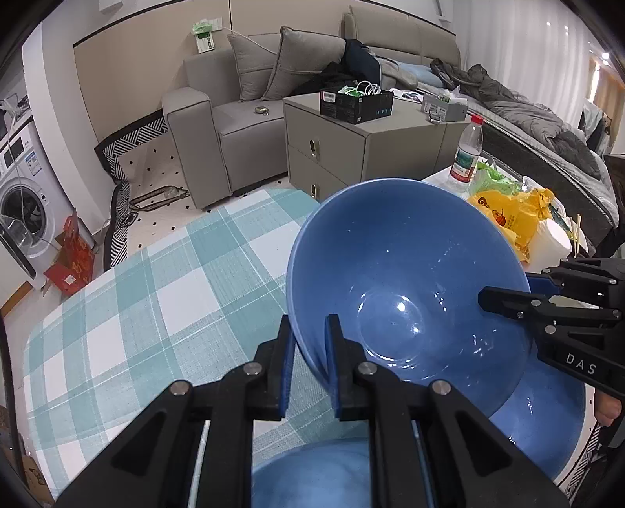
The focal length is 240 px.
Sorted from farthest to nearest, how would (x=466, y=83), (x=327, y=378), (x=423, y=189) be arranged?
(x=466, y=83) > (x=423, y=189) > (x=327, y=378)

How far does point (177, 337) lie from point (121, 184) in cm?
163.8

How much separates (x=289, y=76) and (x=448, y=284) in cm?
129.8

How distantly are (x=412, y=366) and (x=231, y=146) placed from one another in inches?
40.50

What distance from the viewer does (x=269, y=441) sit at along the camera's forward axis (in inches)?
6.87

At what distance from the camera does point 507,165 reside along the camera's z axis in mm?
981

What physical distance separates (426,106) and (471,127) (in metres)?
0.25

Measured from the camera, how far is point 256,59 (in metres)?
1.02

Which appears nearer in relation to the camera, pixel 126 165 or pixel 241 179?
pixel 241 179

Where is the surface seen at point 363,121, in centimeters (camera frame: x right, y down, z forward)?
(12.7, -33.4, 52.9)

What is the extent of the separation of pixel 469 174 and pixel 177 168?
165.5 centimetres

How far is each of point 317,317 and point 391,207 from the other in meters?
0.10

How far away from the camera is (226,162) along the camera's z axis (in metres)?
0.96

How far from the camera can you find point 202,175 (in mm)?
942

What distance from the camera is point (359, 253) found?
182 millimetres

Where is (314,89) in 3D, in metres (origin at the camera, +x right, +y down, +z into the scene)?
(0.013, -0.867, 1.054)

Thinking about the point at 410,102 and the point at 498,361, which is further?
the point at 410,102

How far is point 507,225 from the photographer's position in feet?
1.43

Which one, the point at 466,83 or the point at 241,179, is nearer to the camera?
the point at 241,179

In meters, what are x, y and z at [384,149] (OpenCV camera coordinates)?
(0.181, -0.262, 0.543)

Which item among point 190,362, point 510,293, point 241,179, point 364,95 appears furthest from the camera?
point 241,179

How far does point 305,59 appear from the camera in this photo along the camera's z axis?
94.4cm

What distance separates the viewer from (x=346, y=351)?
0.09 m
